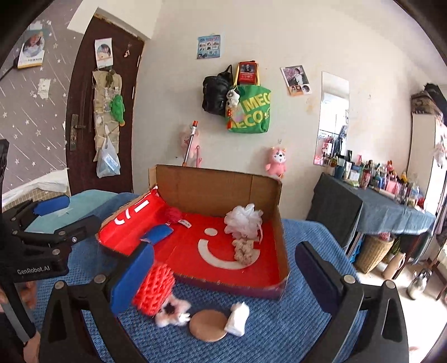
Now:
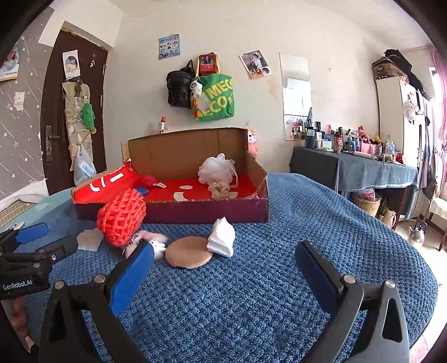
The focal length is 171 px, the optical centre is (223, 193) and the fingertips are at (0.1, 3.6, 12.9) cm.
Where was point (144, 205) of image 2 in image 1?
[173, 282]
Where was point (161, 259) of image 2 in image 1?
[185, 327]
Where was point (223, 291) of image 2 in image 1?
[230, 362]
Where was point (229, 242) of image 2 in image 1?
[242, 327]
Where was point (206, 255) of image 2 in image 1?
[222, 333]
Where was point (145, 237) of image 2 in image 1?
[172, 303]
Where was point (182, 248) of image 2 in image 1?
[203, 322]
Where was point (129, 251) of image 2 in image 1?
[158, 318]
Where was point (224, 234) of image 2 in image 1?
[239, 324]
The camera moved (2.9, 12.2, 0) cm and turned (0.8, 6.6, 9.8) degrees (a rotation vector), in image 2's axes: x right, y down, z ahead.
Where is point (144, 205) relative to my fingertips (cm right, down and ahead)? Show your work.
Same point in image 1: (173, 282)
Lens distortion: too large to triangulate
Depth by eye ≈ 19.9 cm
Right of the camera ≈ -10.1 cm
Down from the camera ≈ 1.5 cm
From the fingertips = (right, down, depth) − fingertips = (-10.1, 1.5, 19.9) − (0.1, 3.6, 12.9) = (-10.2, -2.1, 7.0) cm
Is that point where the fingertips would close? no
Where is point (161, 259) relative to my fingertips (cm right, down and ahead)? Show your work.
Same point in image 1: (185, 327)
Lens distortion: too large to triangulate
Depth by eye ≈ 17.0 cm
Right of the camera ≈ -6.9 cm
Down from the camera ≈ 7.3 cm
From the fingertips = (right, down, depth) − fingertips = (-6.9, 7.3, 17.0) − (0.1, 3.6, 12.9) = (-7.0, 3.7, 4.1) cm
Is that point where the fingertips would close? no
